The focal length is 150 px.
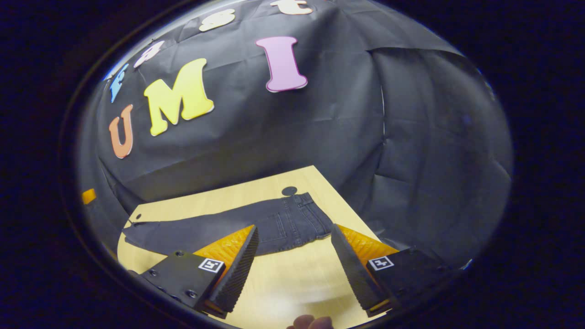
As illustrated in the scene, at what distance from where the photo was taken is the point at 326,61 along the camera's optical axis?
0.468 metres

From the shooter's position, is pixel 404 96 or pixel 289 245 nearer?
pixel 289 245

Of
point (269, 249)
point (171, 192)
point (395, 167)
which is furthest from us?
point (395, 167)

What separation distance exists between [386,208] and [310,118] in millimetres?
770

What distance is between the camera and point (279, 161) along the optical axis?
2.126ft

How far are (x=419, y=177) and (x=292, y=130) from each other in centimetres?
70.4

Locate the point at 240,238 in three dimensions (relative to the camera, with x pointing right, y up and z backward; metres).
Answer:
(-0.047, -0.071, -0.111)

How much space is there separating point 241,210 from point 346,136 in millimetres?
566

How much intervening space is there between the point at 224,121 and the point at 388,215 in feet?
3.583

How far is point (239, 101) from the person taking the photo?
475 mm

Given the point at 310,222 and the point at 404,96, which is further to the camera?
the point at 404,96

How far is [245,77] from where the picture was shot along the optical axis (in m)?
0.435

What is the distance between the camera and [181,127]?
452mm

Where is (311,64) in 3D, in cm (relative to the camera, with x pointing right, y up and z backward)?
(7.4, 49.9, -46.6)

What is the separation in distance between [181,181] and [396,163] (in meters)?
1.105

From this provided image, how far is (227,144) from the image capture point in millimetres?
540

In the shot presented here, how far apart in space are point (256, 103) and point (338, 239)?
0.552m

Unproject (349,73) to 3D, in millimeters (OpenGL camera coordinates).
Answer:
(261, 503, -508)

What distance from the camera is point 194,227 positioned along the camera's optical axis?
0.343 metres

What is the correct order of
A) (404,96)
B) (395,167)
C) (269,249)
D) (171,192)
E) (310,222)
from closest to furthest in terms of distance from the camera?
(269,249) < (310,222) < (404,96) < (171,192) < (395,167)

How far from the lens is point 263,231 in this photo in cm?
32.4

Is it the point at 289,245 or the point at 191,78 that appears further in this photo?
the point at 191,78

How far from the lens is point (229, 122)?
501 millimetres
